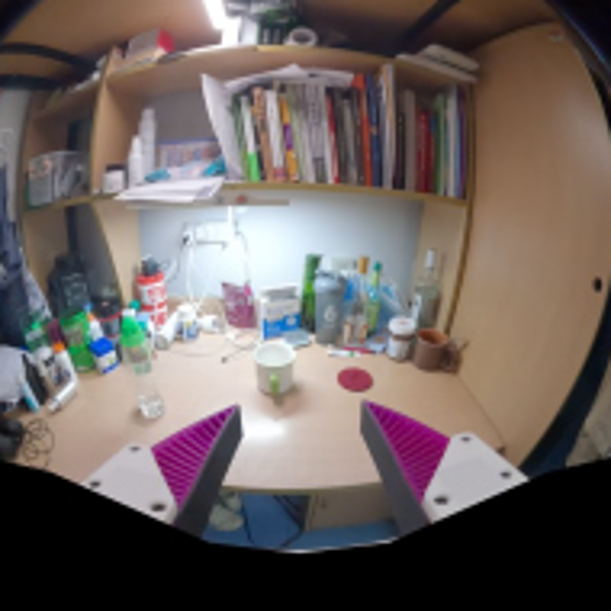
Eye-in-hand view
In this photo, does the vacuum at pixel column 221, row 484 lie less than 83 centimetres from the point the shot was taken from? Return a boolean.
can't see any vacuum
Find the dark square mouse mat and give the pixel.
no dark square mouse mat in view
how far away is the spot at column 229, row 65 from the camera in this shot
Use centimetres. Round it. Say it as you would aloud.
forty-eight centimetres
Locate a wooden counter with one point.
column 300, row 429
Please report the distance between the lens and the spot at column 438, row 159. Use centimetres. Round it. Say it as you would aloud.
sixty centimetres
